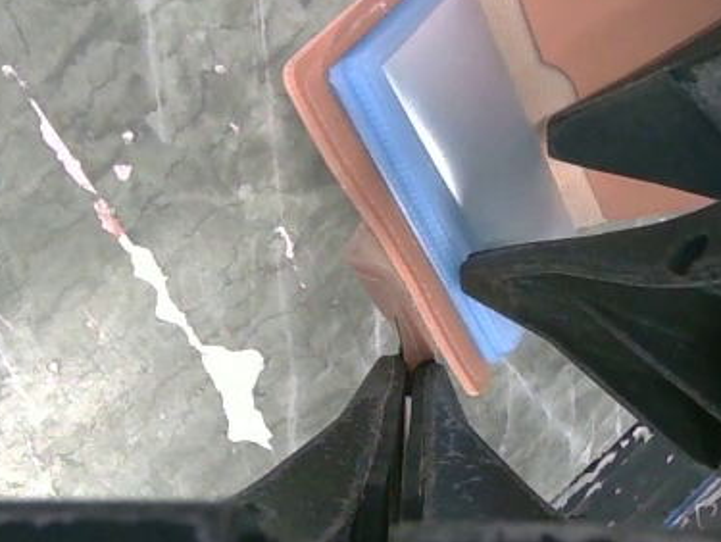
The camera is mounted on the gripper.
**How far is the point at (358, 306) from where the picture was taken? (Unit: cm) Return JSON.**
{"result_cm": 23.3}

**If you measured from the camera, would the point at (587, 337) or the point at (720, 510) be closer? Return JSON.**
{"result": "point at (587, 337)"}

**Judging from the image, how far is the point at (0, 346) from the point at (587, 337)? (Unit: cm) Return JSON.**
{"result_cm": 14.2}

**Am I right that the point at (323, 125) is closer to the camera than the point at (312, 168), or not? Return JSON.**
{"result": true}

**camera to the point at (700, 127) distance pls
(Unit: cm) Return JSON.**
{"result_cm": 18.6}

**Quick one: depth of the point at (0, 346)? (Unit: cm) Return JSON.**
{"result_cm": 19.1}

